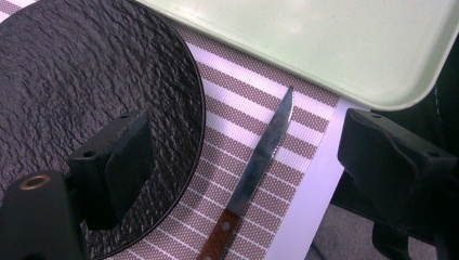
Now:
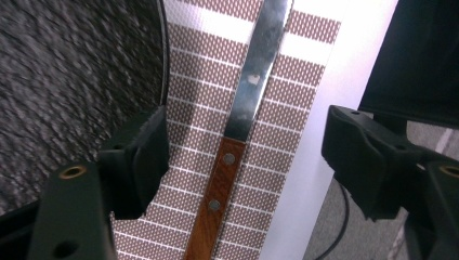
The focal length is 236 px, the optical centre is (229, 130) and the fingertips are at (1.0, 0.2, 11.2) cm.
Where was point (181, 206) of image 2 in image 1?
[181, 258]
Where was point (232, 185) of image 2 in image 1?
[223, 248]
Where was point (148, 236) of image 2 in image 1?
out of view
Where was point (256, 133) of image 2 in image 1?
[248, 211]
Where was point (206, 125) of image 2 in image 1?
[214, 197]
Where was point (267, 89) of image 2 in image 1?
[262, 181]
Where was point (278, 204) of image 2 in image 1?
out of view
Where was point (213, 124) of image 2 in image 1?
[220, 198]
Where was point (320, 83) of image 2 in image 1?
[300, 185]
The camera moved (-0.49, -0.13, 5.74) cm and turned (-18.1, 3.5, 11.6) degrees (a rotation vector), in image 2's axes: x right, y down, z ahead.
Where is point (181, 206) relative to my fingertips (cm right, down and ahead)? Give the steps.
Match in image 1: (181, 258)
Lens distortion: small
Without the rotation = (181, 258) rotated by (18.1, -3.5, -11.6) degrees = (189, 182)
Disparity in y = 182 - 206 = -24 px
Pixels from centre = 182 - 130 = 52 px
Depth = (focal length * move down - pixels from centre * move ahead) / disparity = (236 * (-0.13) - 52 * 5.74) / (-24) = (-30.68 - 298.48) / (-24) = -329.16 / (-24) = 13.7 cm
Right of the camera = (x - centre x) * depth / focal length = (181 - 229) * 13.7 / 236 = -2.8 cm
Down from the camera = (y - centre y) * depth / focal length = (206 - 130) * 13.7 / 236 = 4.4 cm
Offset = (right, down, depth) - fingertips = (-2.8, 4.4, 13.7) - (1.0, 0.2, 11.2) = (-3.8, 4.2, 2.5) cm
Between the fingers? no
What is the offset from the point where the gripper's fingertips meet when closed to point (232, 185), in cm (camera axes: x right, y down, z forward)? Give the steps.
Match in image 1: (223, 248)
Lens distortion: small
Without the rotation = (223, 248) rotated by (18.1, -3.5, -11.6) degrees = (224, 166)
Disparity in y = 166 - 185 = -19 px
Pixels from centre = 166 - 130 = 36 px
Depth = (focal length * move down - pixels from centre * move ahead) / disparity = (236 * (-0.13) - 36 * 5.74) / (-19) = (-30.68 - 206.64) / (-19) = -237.32 / (-19) = 12.5 cm
Right of the camera = (x - centre x) * depth / focal length = (232 - 229) * 12.5 / 236 = 0.2 cm
Down from the camera = (y - centre y) * depth / focal length = (185 - 130) * 12.5 / 236 = 2.9 cm
Offset = (right, down, depth) - fingertips = (0.2, 2.9, 12.5) - (1.0, 0.2, 11.2) = (-0.8, 2.7, 1.3) cm
Between the fingers? no
